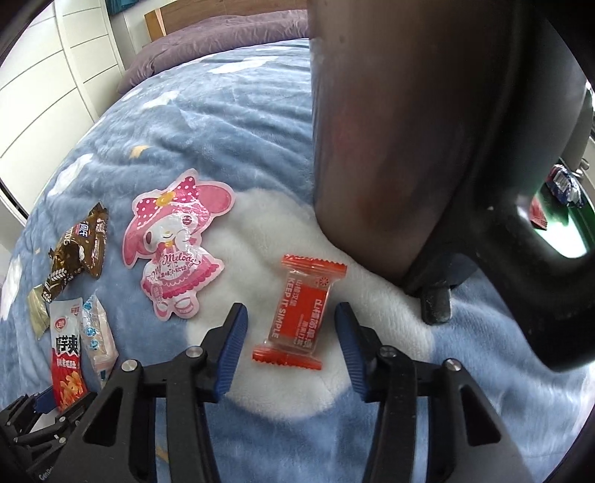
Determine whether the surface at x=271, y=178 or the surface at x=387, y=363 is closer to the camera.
the surface at x=387, y=363
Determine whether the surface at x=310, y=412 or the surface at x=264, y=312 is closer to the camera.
the surface at x=310, y=412
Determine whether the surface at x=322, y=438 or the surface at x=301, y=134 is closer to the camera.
the surface at x=322, y=438
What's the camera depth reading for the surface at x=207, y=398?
2.4 inches
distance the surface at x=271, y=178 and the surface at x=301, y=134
2.7 inches
